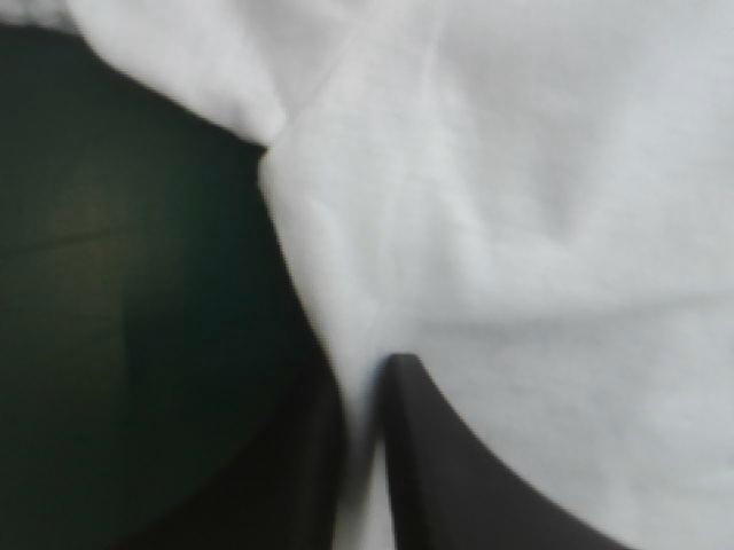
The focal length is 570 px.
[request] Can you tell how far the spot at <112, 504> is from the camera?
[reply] Approximately 12.0 cm.
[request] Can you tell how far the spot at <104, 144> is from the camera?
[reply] Approximately 10.2 cm.
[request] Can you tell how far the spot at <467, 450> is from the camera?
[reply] Approximately 8.1 cm.
